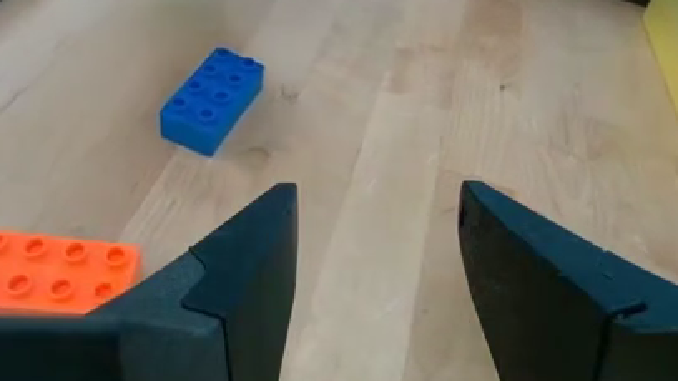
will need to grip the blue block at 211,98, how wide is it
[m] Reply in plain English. The blue block at 211,98 is roughly 0.036 m across.
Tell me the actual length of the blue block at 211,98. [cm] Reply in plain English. In real life, the blue block at 211,98 is about 6.4 cm long.
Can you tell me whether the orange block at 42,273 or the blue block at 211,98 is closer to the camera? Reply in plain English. Between the orange block at 42,273 and the blue block at 211,98, the one that comes first in depth is the orange block.
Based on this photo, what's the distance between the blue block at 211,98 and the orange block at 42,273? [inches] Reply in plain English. The actual distance between the blue block at 211,98 and the orange block at 42,273 is close to 4.7 in.
